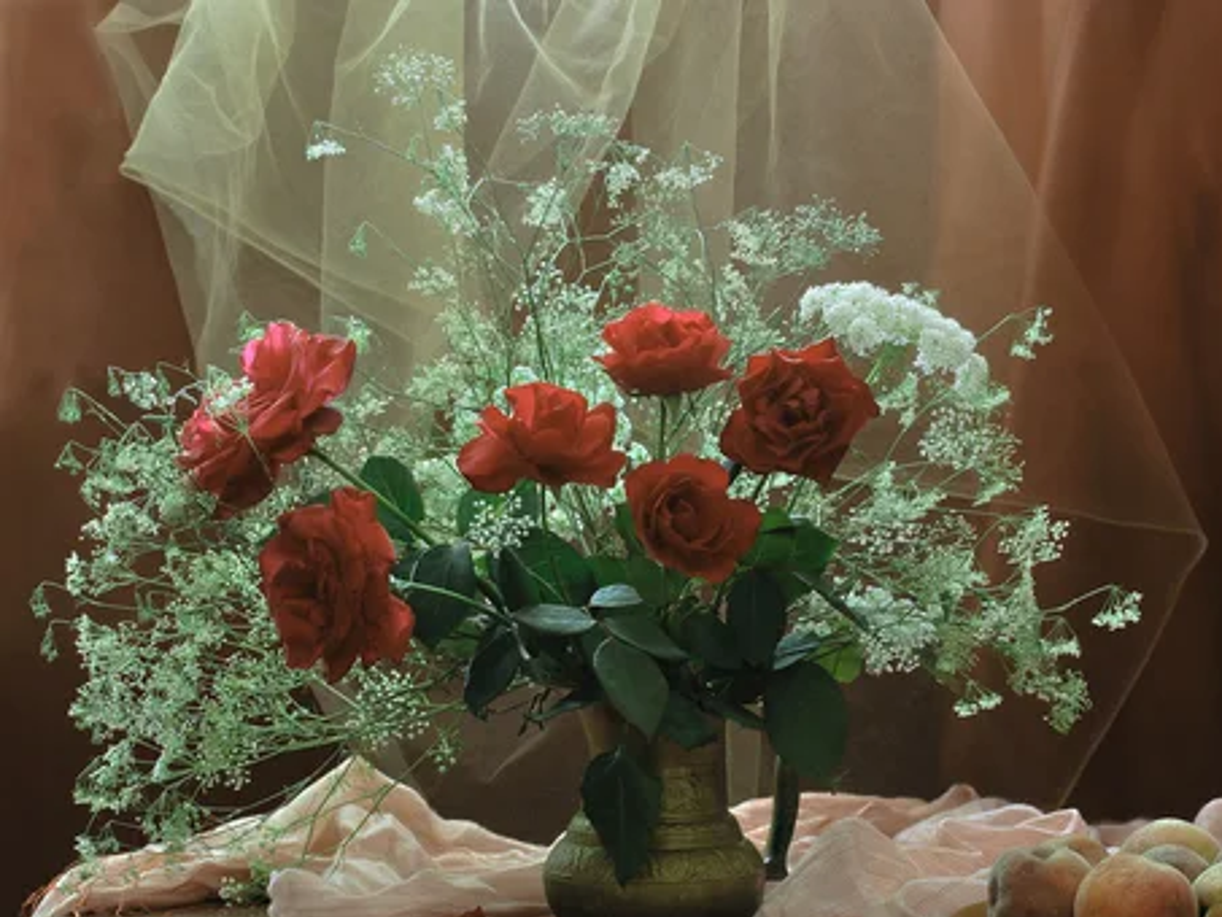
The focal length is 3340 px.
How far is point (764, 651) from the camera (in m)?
1.840
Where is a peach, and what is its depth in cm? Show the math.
Position in the image: (1137, 904)
Edge pixels: (1074, 899), (1196, 907)
Size in pixels = √((1196 - 1074)² + (907 - 899)²) = 122 px
True size ≈ 6.3 cm
Depth = focal length × true size / size in pixels = 3340 × 6.3 / 122 = 172.5 cm
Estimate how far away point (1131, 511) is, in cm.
229.4
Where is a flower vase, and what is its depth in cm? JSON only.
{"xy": [678, 864], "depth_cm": 186.8}
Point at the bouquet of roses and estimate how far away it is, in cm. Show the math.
Position in the image: (557, 500)
Edge pixels: (39, 597), (1010, 435)
Size in pixels = √((1010 - 39)² + (597 - 435)²) = 984 px
True size ≈ 56.2 cm
Depth = focal length × true size / size in pixels = 3340 × 56.2 / 984 = 190.8 cm
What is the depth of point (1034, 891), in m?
1.769
